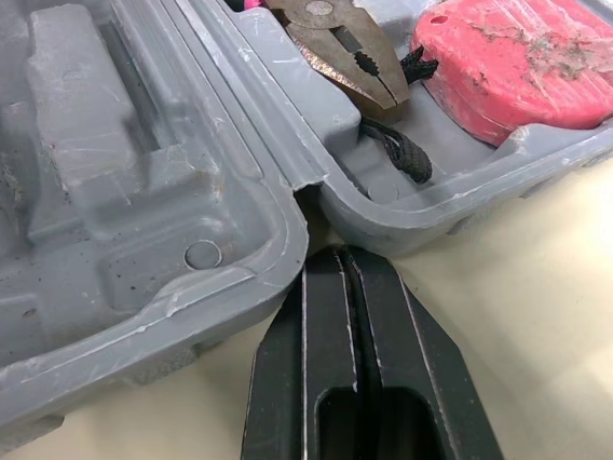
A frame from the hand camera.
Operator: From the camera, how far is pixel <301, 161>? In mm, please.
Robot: ~91 mm
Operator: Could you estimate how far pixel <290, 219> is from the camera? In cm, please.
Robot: ~8 cm
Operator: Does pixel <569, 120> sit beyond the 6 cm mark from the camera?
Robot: Yep
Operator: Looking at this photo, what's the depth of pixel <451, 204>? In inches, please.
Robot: ~3 in
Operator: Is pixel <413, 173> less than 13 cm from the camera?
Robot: Yep
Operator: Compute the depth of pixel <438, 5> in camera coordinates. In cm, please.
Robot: ~13 cm
